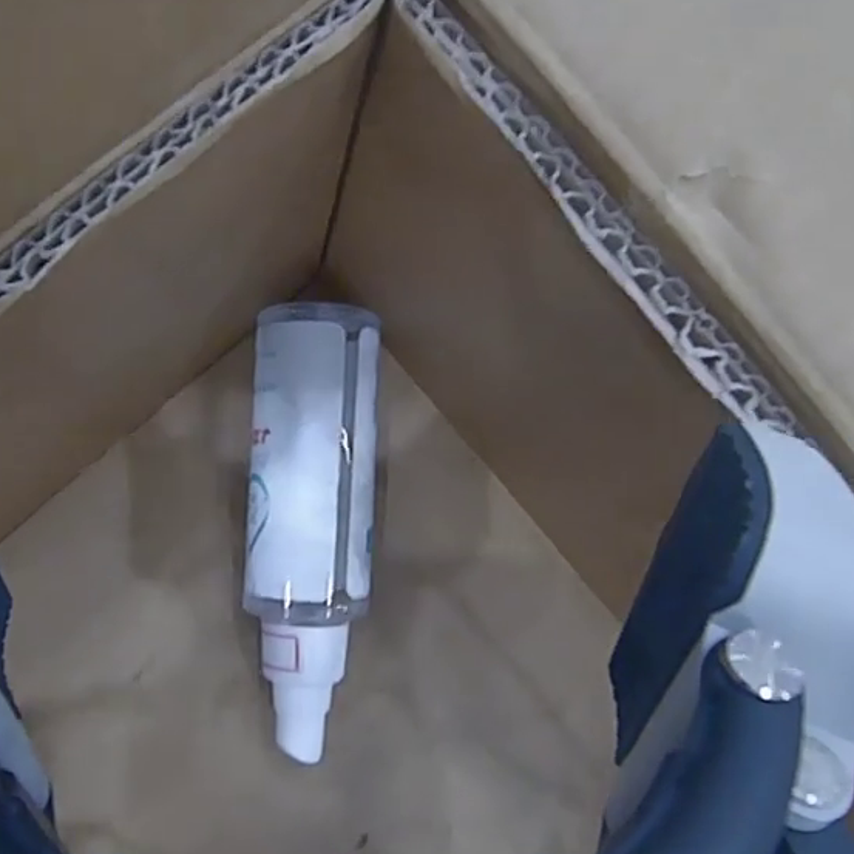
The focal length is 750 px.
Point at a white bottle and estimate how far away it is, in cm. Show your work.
Pixel: (312, 464)
Endpoints: (298, 760), (320, 303)
Apparent span = sqrt((320 - 298)^2 + (760 - 303)^2) = 458 px
Actual span ≈ 13.9 cm
Depth = focal length * actual span / apparent span = 750 * 13.9 / 458 = 22.8 cm
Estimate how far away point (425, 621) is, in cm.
25.3
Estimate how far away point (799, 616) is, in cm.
8.0
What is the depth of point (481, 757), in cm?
25.1
